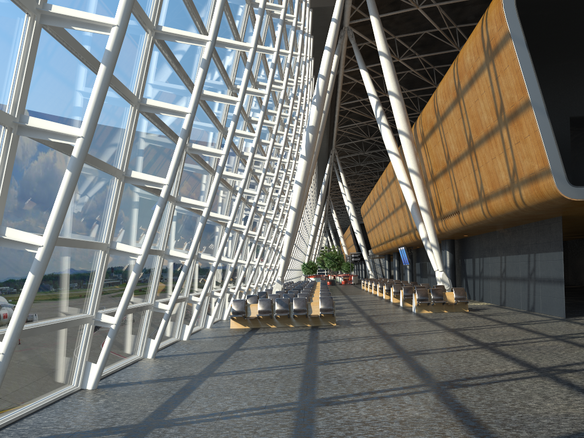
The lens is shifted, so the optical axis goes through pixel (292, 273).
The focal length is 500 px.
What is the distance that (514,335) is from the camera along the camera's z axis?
11.8 metres

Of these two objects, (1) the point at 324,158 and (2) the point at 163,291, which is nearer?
(2) the point at 163,291

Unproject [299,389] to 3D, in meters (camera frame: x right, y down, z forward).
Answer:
(0.10, 1.65, 7.14)

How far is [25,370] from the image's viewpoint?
6226 mm

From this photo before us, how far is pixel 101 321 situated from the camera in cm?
761

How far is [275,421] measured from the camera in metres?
5.66

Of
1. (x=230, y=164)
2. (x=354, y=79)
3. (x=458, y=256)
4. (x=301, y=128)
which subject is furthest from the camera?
(x=354, y=79)

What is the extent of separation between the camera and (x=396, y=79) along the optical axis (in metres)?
21.0

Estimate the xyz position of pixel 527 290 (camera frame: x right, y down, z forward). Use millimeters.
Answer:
(8220, 573, 17570)

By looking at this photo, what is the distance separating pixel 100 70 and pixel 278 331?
10.3 meters

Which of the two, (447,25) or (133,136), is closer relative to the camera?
(133,136)

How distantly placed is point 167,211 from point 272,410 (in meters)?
5.55

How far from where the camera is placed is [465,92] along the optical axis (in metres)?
14.9

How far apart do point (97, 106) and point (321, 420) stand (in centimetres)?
402

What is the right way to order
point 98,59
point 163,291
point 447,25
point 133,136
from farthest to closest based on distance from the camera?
point 447,25, point 163,291, point 133,136, point 98,59

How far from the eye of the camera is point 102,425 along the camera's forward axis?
18.9 ft

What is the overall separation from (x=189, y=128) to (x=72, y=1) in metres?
2.35

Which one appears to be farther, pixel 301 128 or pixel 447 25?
pixel 447 25

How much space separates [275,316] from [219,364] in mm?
5899

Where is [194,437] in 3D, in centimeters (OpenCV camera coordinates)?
(-102, 170, 523)

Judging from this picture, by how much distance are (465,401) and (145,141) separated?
6.32 meters

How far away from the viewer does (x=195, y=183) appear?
11814mm

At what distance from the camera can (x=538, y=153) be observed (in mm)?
11644
